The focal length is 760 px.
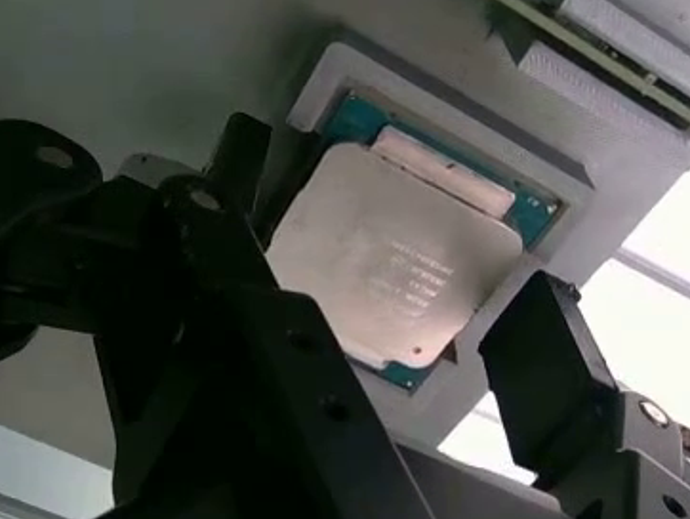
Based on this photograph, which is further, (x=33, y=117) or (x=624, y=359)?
(x=624, y=359)

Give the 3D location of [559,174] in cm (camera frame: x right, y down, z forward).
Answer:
(4.0, -1.6, 14.0)

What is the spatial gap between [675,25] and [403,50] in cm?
4.9

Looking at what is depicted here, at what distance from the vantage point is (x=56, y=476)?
0.698 feet

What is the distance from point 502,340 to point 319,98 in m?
0.060

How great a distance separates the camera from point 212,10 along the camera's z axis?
0.138 meters

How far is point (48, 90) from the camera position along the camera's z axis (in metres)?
0.147

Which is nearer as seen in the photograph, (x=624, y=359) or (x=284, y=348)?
(x=284, y=348)

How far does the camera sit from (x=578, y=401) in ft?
0.410

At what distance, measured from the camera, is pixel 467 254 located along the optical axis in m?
0.145

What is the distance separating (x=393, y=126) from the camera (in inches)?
5.33

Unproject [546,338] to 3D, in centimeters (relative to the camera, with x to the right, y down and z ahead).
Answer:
(3.7, 1.5, 13.9)

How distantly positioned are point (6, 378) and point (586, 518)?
0.145 meters

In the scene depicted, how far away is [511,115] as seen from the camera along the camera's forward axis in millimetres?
145

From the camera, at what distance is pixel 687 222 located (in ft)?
0.538

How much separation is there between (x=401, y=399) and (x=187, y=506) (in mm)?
101

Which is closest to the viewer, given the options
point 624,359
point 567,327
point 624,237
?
point 567,327

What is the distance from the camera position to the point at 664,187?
0.499 ft

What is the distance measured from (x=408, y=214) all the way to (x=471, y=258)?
15mm

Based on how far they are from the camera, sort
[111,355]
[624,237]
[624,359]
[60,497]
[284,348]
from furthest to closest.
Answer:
[60,497]
[624,359]
[624,237]
[111,355]
[284,348]

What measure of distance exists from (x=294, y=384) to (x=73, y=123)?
94 mm

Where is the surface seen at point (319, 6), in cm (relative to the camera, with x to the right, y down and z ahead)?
(-0.5, -4.6, 13.7)
